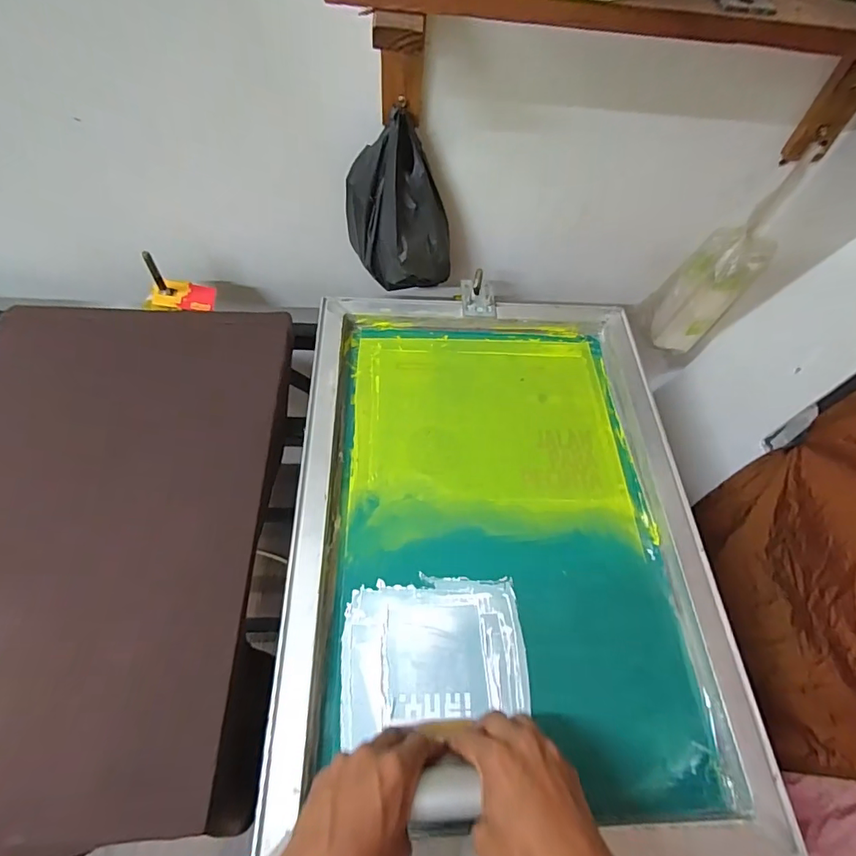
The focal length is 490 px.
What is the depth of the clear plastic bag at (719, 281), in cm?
84.7
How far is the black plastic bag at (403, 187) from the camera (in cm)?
69.2
